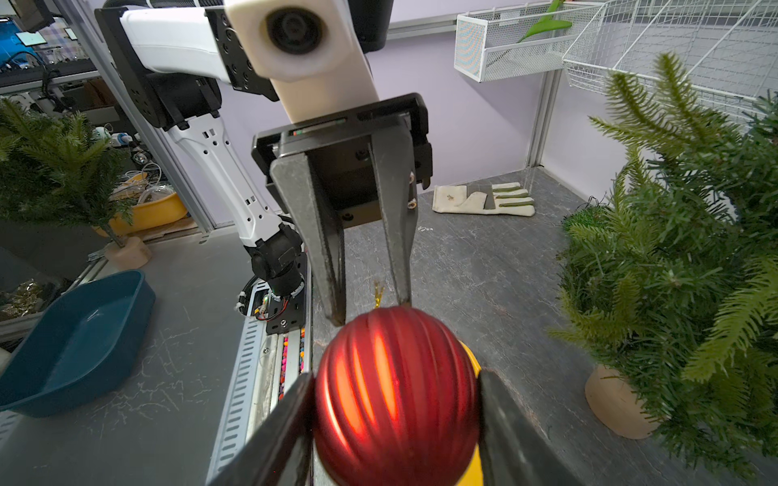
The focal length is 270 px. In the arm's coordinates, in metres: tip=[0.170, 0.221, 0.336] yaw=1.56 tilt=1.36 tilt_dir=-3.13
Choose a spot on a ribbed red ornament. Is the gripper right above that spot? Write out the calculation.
Ribbed red ornament: pixel (396, 396)
Where the gripper would land: (392, 391)
Error right in the picture ≈ 0.003 m
Error up in the picture ≈ -0.012 m
Picture right, in the arm's axes = (cos(yaw), sin(yaw)) = (cos(1.56), sin(1.56)) = (0.011, 1.000)
Picture up, in the arm's axes = (-sin(yaw), cos(yaw)) = (-1.000, 0.011)
Move = error right × picture right + error up × picture up = 0.003 × (0.011, 1.000) + (-0.012) × (-1.000, 0.011) = (0.012, 0.003) m
Target = tip + move = (0.170, 0.221) + (0.012, 0.003) = (0.182, 0.224) m
Length of the move = √(0.012² + 0.003²) = 0.012 m
Lined up (within 0.02 m)? 0.012 < 0.02, so yes
